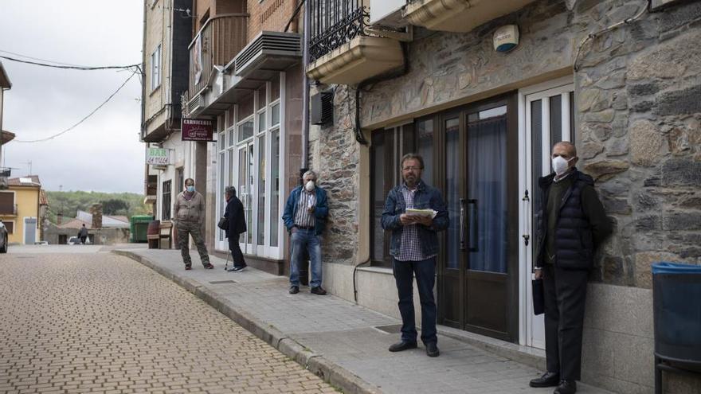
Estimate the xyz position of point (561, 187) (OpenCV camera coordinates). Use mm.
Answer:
(1681, -76, 5008)

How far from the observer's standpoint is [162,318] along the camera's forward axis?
27.9 ft

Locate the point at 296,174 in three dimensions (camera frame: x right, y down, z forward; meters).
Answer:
(-0.97, -0.40, 11.33)

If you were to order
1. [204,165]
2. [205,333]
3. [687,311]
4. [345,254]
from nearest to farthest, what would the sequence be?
[687,311]
[205,333]
[345,254]
[204,165]

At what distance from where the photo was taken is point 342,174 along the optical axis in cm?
963

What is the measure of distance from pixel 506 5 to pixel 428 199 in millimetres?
1987

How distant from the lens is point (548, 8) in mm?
5754

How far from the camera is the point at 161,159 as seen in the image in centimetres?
2319

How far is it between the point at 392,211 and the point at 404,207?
16cm

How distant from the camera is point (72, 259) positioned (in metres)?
18.4

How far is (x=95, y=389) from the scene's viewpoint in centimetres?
523

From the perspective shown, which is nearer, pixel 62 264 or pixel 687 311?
pixel 687 311

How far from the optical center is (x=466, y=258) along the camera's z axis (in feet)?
23.0

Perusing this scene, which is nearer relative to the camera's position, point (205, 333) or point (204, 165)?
point (205, 333)

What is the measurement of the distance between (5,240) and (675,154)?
23.9 meters

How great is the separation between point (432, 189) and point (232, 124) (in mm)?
10420

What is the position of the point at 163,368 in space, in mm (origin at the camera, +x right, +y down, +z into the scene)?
(-1764, 1618, 5949)

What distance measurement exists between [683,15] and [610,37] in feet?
2.09

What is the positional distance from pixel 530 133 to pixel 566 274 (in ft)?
5.74

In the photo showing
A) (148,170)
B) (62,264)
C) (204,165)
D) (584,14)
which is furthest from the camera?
(148,170)

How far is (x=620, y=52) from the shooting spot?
4992 mm

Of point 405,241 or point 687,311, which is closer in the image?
point 687,311

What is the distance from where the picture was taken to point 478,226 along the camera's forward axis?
6.90 m
